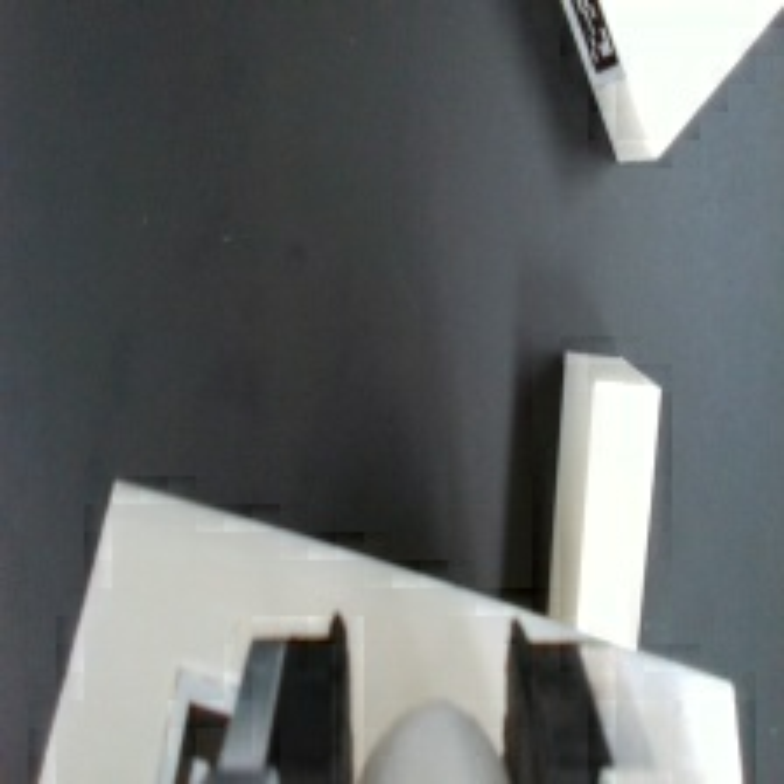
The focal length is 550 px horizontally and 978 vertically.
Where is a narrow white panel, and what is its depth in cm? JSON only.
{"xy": [614, 491], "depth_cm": 17.4}
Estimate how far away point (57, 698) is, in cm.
21.5
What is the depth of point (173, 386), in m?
0.201
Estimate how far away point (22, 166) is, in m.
0.192
